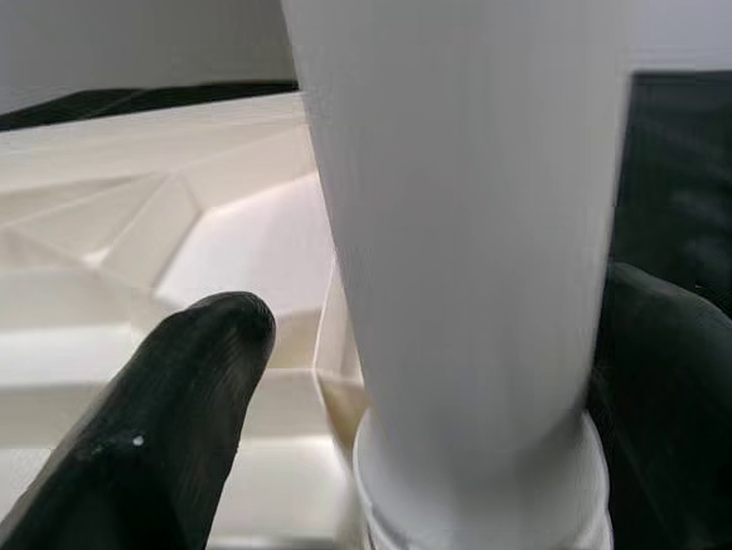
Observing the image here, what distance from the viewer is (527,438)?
0.071 m

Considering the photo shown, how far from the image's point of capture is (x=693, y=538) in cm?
6.3

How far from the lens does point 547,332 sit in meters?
0.064

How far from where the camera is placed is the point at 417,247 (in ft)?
0.199

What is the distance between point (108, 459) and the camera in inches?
2.29

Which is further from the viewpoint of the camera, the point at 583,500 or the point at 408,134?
the point at 583,500

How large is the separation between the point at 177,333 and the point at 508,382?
47 millimetres

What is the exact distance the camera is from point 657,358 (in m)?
0.067

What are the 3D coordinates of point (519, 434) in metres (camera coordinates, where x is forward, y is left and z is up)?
(0.070, -0.021, -0.022)

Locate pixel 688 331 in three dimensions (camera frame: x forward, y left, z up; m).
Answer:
(0.067, -0.042, -0.007)

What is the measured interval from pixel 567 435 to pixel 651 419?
12 millimetres

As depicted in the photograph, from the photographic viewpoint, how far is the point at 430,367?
2.66 inches

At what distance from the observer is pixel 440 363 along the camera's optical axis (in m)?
0.066

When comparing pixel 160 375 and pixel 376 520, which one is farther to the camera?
pixel 376 520

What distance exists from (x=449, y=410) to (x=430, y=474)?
0.015 meters

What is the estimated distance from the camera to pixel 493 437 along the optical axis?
0.230ft

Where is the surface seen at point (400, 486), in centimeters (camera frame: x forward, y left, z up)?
(8.3, -0.5, -3.4)

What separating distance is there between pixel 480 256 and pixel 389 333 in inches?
0.75

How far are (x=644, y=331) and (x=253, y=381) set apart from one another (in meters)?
0.063
